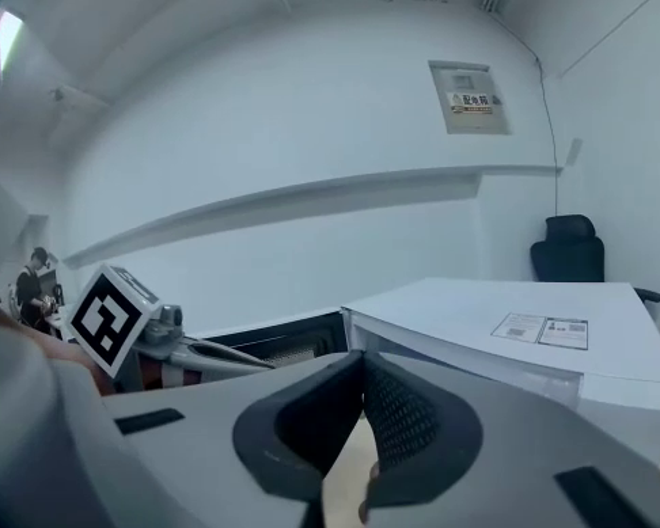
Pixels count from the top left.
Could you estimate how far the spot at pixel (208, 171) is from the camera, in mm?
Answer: 1140 mm.
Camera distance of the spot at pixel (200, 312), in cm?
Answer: Roughly 139.8 cm.
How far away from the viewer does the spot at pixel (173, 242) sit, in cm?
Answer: About 137.7 cm.
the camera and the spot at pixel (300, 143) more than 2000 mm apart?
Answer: No
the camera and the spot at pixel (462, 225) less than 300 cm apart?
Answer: Yes
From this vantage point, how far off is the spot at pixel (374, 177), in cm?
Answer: 103.8 cm.
